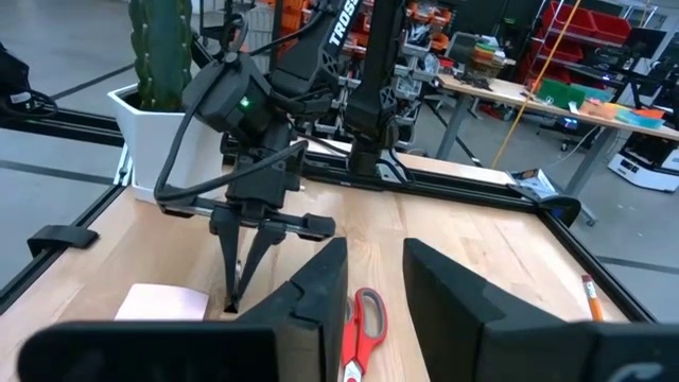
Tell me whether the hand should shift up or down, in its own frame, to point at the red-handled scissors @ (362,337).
It's down in the gripper's frame.

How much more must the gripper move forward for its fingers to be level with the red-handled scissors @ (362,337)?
17.9cm ahead.

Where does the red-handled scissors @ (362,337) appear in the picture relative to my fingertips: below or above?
The red-handled scissors @ (362,337) appears below the fingertips in the picture.

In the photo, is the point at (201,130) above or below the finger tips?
In the photo, the point at (201,130) is above the finger tips.

